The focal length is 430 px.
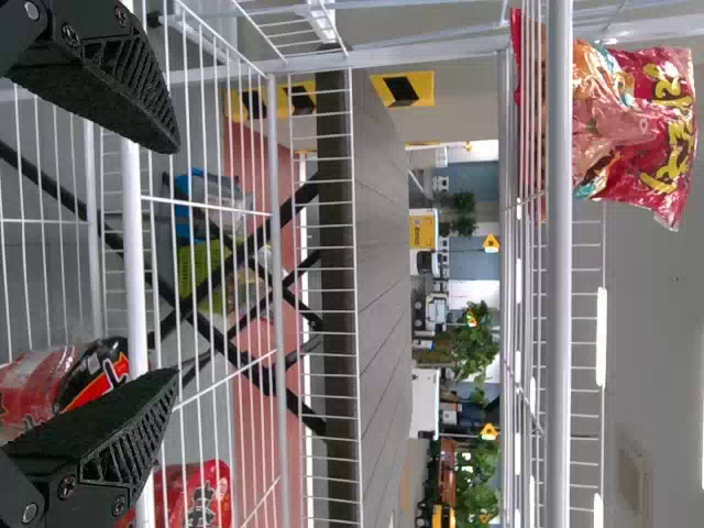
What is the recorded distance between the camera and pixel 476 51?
0.473 meters

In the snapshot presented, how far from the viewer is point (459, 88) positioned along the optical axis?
144.5cm
